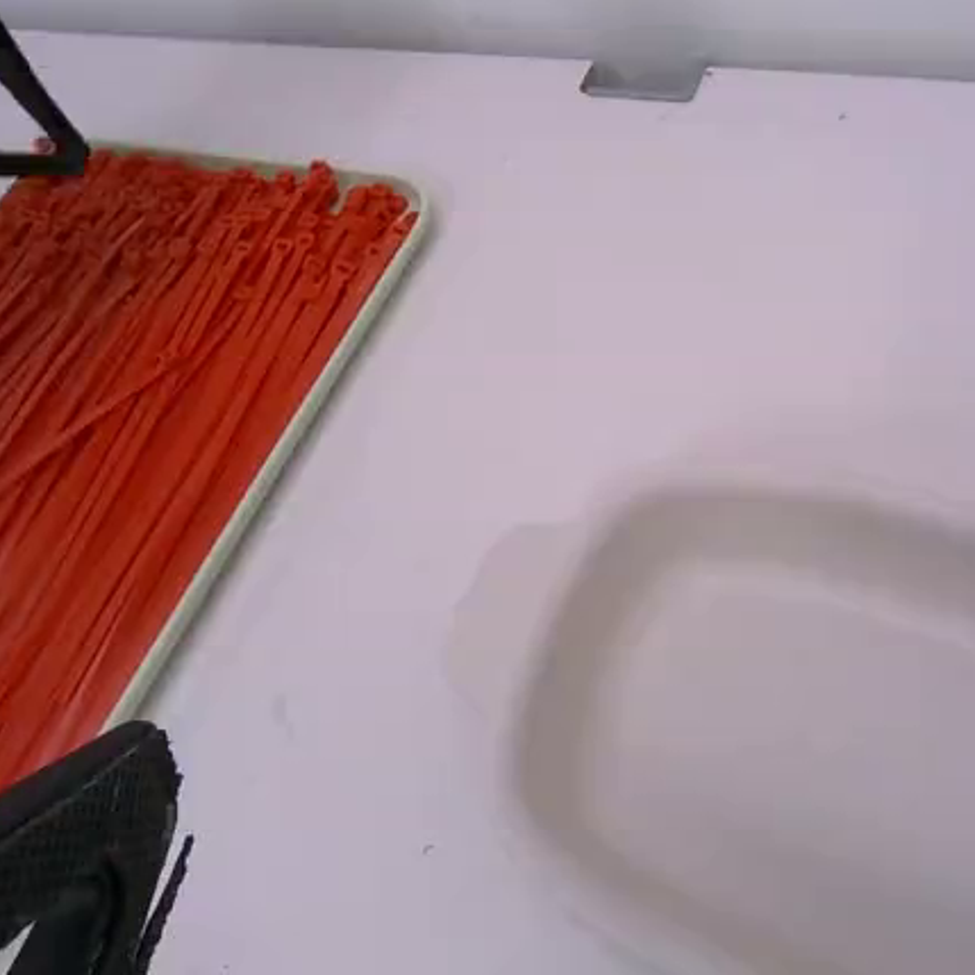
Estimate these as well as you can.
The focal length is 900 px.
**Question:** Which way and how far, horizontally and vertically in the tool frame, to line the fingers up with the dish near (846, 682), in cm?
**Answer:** right 7.8 cm / down 12.0 cm

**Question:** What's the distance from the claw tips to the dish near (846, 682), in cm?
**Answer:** 20.7 cm

